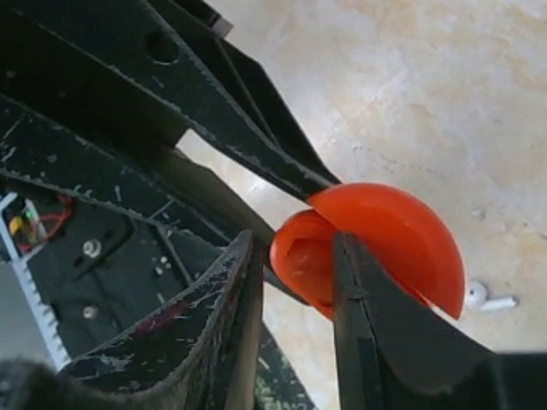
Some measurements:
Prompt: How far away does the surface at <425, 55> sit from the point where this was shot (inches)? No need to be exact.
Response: 17

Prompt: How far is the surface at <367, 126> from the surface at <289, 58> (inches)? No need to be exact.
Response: 3

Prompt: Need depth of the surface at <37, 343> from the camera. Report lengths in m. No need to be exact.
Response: 0.54

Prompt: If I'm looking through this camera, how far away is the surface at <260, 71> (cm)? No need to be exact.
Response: 21

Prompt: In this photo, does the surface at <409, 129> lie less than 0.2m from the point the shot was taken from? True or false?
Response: false

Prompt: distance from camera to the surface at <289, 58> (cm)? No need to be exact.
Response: 48

